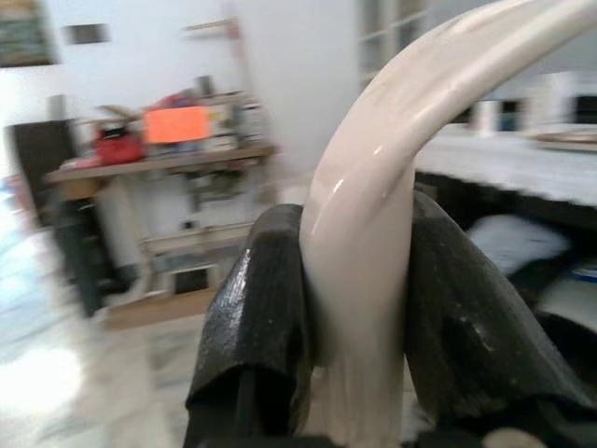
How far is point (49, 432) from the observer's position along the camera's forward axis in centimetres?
110.8

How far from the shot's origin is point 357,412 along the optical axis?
7.9 cm

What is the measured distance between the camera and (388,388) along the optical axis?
77mm

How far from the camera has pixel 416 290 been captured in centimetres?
6.4

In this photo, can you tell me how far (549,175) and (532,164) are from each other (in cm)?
4.4

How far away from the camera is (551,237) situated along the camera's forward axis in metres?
0.887

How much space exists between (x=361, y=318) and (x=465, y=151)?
1041 mm

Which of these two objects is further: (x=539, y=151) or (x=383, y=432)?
(x=539, y=151)

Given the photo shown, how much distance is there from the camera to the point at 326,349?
0.073 metres

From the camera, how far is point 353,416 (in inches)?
3.15

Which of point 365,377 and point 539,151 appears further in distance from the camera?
point 539,151

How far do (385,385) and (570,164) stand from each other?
895 millimetres

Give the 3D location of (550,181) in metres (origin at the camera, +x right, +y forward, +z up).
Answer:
(0.537, 0.808, 0.078)

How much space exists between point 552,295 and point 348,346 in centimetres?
87.4

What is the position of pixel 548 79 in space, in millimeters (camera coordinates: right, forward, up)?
(588, 897, 327)

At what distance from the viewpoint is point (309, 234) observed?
0.066m

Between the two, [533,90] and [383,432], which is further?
[533,90]

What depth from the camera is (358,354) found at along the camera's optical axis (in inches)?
2.84

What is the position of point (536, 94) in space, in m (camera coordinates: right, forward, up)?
(0.573, 0.915, 0.298)

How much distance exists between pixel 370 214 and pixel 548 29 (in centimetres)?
6.6

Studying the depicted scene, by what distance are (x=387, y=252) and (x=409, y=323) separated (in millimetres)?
15
